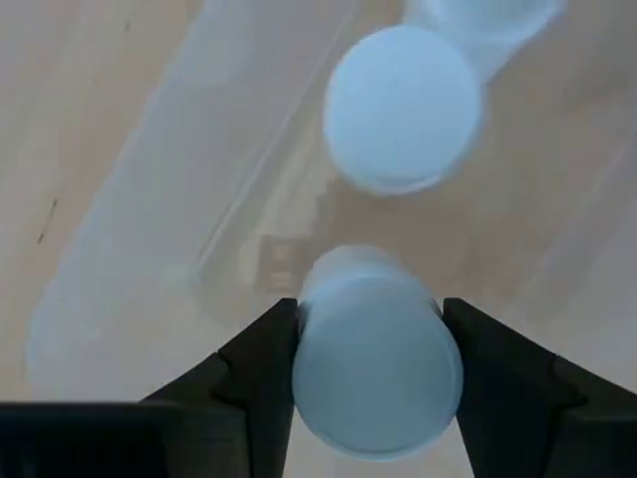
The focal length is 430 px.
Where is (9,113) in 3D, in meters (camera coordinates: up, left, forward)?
(0.054, 0.132, 0.182)

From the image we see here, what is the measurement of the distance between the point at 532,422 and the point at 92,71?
19.8cm

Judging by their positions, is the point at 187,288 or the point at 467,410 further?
the point at 187,288

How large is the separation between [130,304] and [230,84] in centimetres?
10.2

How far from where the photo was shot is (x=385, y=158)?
98mm

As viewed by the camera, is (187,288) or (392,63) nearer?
(392,63)

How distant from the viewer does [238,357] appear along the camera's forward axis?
0.073 metres

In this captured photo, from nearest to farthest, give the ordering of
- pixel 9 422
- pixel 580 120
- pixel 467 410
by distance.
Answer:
pixel 9 422, pixel 467 410, pixel 580 120

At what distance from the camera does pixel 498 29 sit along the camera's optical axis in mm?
100

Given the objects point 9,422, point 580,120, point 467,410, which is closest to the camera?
point 9,422

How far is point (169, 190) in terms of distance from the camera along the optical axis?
180 mm

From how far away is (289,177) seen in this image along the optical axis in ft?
0.582

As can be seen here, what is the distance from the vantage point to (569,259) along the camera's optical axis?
6.78 inches

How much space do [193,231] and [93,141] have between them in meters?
0.057

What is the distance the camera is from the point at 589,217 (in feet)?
0.561

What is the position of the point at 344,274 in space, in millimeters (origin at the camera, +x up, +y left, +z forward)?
(-8, -6, 94)

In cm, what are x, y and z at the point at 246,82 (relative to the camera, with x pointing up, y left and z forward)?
(6.4, 3.0, 17.6)

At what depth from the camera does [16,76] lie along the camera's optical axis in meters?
0.181

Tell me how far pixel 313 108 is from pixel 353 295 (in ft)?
0.364

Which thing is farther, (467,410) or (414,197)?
(414,197)

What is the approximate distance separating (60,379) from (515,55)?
0.235 meters

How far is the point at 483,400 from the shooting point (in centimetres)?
7.8
